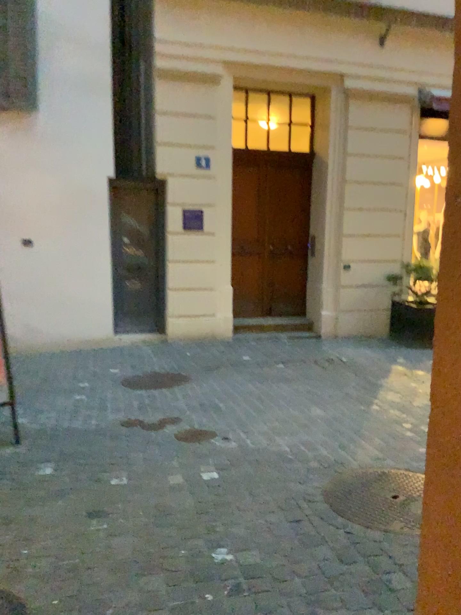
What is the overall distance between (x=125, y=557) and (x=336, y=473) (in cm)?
128

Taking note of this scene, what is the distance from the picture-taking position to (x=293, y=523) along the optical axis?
2328 millimetres

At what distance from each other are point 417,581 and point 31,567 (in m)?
1.63

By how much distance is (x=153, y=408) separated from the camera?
4.10m

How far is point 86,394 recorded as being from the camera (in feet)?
14.9

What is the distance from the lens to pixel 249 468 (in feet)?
9.61

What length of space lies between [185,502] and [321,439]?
1.17 meters

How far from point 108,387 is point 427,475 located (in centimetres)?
410

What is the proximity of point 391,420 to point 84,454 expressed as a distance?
2157 mm

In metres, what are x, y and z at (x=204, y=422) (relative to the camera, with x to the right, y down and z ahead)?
(-0.19, 0.90, 3.74)

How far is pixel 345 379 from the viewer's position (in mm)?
4938

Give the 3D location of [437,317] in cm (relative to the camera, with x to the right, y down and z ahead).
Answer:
(38, 3, 94)

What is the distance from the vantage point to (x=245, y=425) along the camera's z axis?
3674 millimetres

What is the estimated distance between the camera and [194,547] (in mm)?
2141

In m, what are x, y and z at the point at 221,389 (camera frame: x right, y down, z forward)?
(-0.08, 0.80, 4.61)

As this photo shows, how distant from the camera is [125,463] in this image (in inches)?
119

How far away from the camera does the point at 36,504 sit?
2.55 metres
